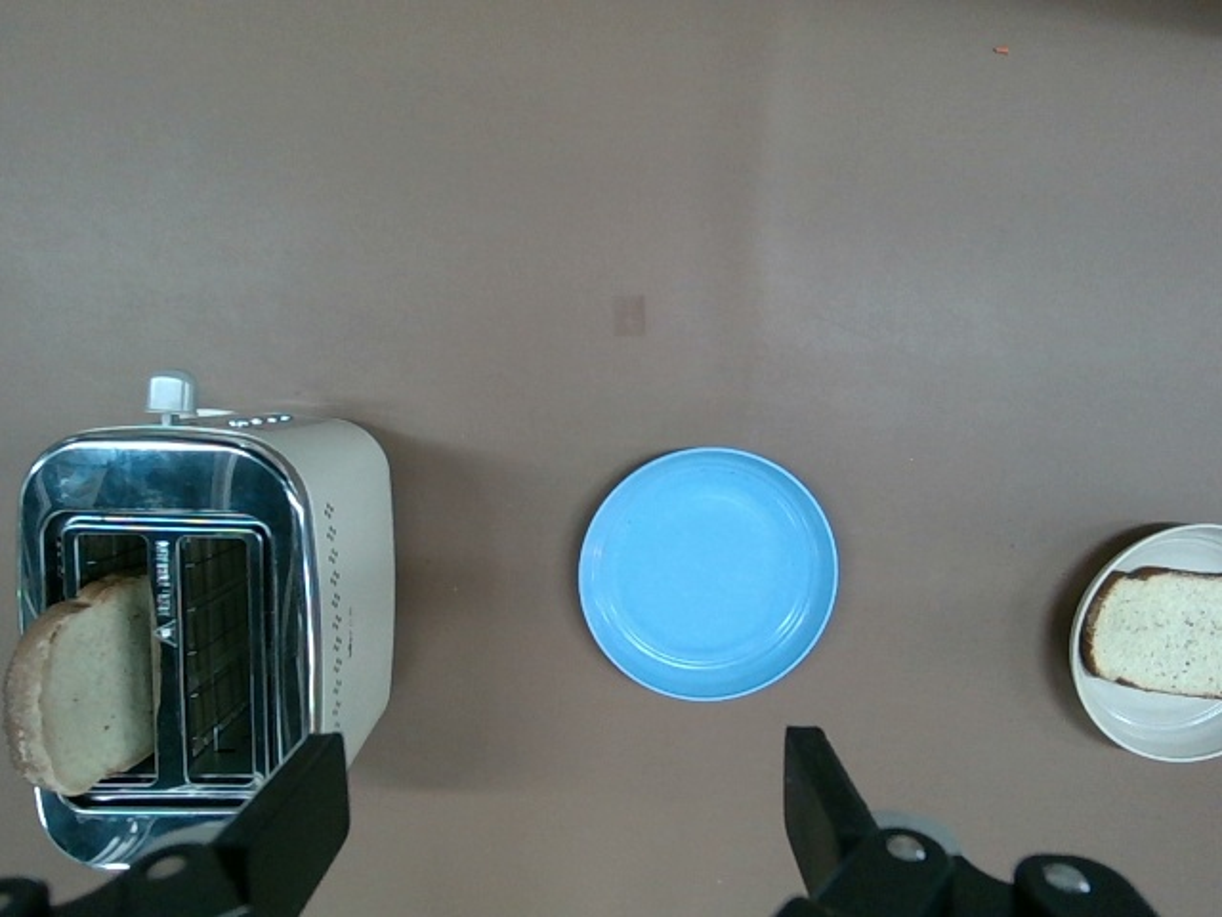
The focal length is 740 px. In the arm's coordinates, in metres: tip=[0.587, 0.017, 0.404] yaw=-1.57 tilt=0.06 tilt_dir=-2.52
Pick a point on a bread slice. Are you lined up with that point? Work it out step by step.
Bread slice: at (83, 677)
Going straight down, the gripper lands at: (587, 476)
Offset right in the image: about -0.255 m
Offset up in the image: about -0.065 m
Image right, in the arm's axes = (cos(yaw), sin(yaw)) = (cos(-1.57), sin(-1.57)) = (0.001, -1.000)
Image up, in the arm's axes = (-sin(yaw), cos(yaw)) = (1.000, 0.001)
Move = offset right * image right + offset up * image up = -0.255 * (0.001, -1.000) + (-0.065) * (1.000, 0.001) = (-0.065, 0.255) m
New position = tip + move = (0.587, 0.017) + (-0.065, 0.255) = (0.522, 0.272) m
Length of the move = sqrt((-0.065)^2 + 0.255^2) = 0.263 m
Lined up (within 0.02 m)? 0.263 >= 0.02, so no
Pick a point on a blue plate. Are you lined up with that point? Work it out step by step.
Blue plate: at (707, 574)
Going straight down, the gripper lands at: (587, 476)
Offset right in the image: about 0.092 m
Offset up in the image: about -0.078 m
Image right, in the arm's axes = (cos(yaw), sin(yaw)) = (cos(-1.57), sin(-1.57)) = (0.001, -1.000)
Image up, in the arm's axes = (-sin(yaw), cos(yaw)) = (1.000, 0.001)
Move = offset right * image right + offset up * image up = 0.092 * (0.001, -1.000) + (-0.078) * (1.000, 0.001) = (-0.078, -0.092) m
New position = tip + move = (0.587, 0.017) + (-0.078, -0.092) = (0.509, -0.075) m
Length of the move = sqrt((-0.078)^2 + (-0.092)^2) = 0.121 m
Lined up (within 0.02 m)? 0.121 >= 0.02, so no
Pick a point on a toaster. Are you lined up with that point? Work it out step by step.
Toaster: at (252, 516)
Going straight down, the gripper lands at: (587, 476)
Offset right in the image: about -0.173 m
Offset up in the image: about 0.011 m (measured parallel to the ground, though from here the point appears below the landing spot)
Image right, in the arm's axes = (cos(yaw), sin(yaw)) = (cos(-1.57), sin(-1.57)) = (0.001, -1.000)
Image up, in the arm's axes = (-sin(yaw), cos(yaw)) = (1.000, 0.001)
Move = offset right * image right + offset up * image up = -0.173 * (0.001, -1.000) + 0.011 * (1.000, 0.001) = (0.011, 0.173) m
New position = tip + move = (0.587, 0.017) + (0.011, 0.173) = (0.598, 0.190) m
Length of the move = sqrt(0.011^2 + 0.173^2) = 0.173 m
Lined up (within 0.02 m)? 0.173 >= 0.02, so no
